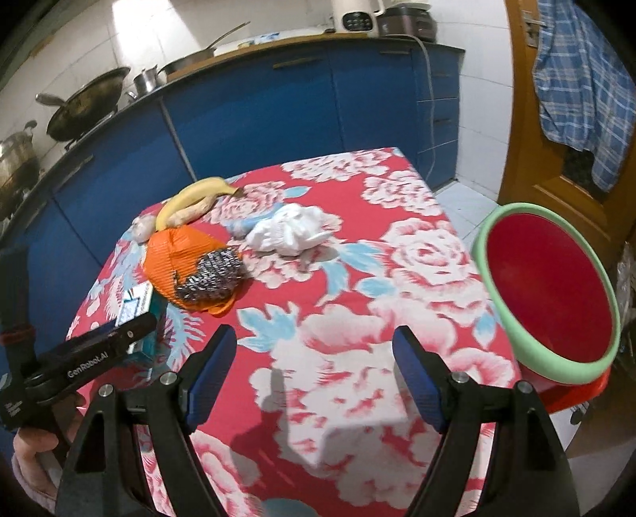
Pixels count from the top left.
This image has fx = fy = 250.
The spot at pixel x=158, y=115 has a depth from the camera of 411mm.
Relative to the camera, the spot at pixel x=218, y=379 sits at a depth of 88mm.
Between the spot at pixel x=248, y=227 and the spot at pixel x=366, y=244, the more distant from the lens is the spot at pixel x=248, y=227.
